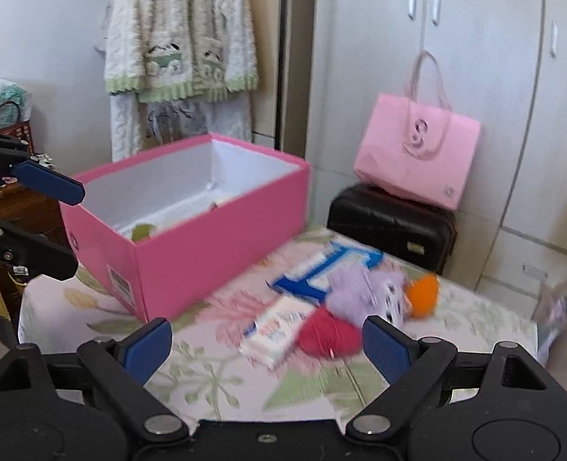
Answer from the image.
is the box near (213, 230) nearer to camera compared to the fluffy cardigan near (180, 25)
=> yes
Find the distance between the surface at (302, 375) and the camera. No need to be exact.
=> approximately 12 inches
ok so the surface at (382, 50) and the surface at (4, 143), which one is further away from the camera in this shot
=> the surface at (382, 50)
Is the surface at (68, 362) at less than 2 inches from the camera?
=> no
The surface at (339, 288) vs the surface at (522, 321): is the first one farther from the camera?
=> no
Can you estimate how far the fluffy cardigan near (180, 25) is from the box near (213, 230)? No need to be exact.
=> approximately 37 inches
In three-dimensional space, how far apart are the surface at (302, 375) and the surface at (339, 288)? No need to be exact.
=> approximately 4 inches
